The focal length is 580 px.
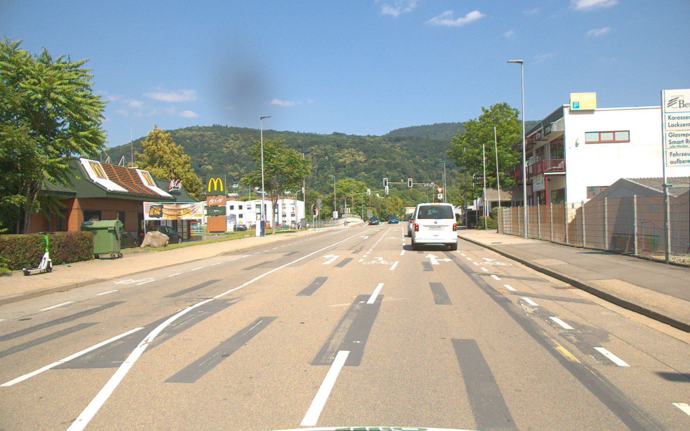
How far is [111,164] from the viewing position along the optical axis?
3849 centimetres

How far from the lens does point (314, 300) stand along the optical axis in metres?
10.4

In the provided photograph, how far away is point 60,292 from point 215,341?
7991 millimetres

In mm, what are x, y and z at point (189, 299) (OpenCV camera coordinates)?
(-3116, 1618, 11260)

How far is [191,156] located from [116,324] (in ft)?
218

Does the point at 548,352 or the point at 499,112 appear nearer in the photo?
the point at 548,352

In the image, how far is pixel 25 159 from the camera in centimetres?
2081

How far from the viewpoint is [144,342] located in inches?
282

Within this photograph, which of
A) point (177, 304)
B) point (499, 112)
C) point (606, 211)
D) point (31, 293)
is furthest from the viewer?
point (499, 112)

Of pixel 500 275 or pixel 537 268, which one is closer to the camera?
pixel 500 275

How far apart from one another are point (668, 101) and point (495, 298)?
31.0ft

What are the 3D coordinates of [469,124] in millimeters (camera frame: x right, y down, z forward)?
(10998, -7728, 53861)

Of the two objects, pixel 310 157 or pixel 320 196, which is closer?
pixel 310 157

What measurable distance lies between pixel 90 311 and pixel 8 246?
8.05 meters

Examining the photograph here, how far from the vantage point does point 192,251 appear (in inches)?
1036

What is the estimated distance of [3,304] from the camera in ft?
38.8

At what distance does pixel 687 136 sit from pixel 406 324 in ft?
40.1

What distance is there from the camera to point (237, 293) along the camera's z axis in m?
11.8

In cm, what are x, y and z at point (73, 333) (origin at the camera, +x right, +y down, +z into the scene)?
(-384, 161, 806)

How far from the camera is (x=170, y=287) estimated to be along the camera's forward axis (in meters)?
13.3

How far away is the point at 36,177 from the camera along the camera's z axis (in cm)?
1854

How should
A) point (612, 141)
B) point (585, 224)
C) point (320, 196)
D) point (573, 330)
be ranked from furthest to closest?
point (320, 196) → point (612, 141) → point (585, 224) → point (573, 330)

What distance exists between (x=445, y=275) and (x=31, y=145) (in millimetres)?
13125
